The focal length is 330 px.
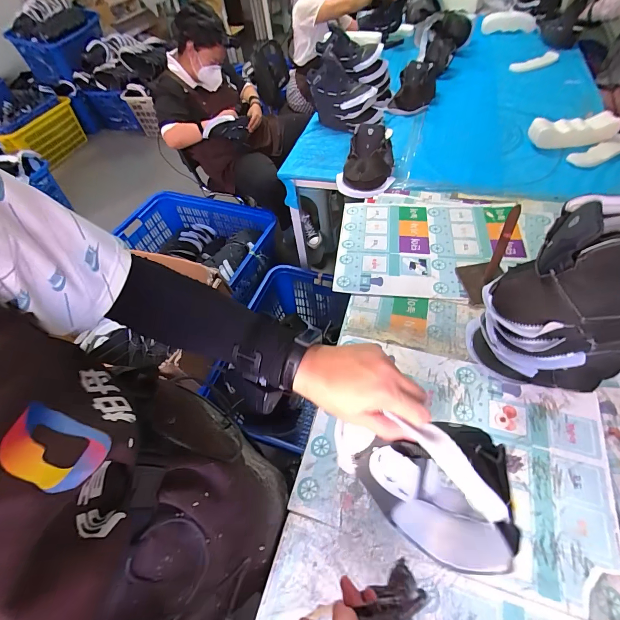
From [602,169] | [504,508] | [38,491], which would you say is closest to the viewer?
[38,491]

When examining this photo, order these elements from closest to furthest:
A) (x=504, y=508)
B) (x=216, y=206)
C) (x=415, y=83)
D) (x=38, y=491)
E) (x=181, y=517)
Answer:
(x=38, y=491) < (x=504, y=508) < (x=181, y=517) < (x=415, y=83) < (x=216, y=206)

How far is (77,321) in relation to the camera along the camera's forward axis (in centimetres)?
33.6

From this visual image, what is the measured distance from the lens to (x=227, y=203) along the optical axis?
70.58 inches

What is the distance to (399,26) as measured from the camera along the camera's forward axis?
215.5cm

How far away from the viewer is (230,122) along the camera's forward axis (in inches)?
60.53

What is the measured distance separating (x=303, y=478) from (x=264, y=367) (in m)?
0.37

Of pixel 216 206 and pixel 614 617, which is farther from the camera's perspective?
pixel 216 206

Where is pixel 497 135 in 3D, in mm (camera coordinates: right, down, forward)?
(792, -734, 1388)

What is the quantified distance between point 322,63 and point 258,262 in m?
0.87

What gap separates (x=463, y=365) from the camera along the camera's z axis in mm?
745

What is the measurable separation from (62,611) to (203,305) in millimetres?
287

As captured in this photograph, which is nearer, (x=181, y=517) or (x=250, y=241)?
(x=181, y=517)

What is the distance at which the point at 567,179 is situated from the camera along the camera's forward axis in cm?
112.4

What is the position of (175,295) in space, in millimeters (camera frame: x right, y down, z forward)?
(-167, -18, 416)

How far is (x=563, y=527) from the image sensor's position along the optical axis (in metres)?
0.55

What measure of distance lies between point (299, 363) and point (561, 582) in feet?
1.85

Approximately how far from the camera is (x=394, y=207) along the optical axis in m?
1.10

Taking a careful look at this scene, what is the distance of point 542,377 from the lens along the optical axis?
0.67 m

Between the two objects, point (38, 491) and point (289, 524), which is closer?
point (38, 491)

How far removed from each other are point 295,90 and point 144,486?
240.0 cm

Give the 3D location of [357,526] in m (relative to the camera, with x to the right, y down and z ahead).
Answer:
(0.084, 0.379, 0.585)

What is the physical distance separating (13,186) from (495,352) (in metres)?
0.80
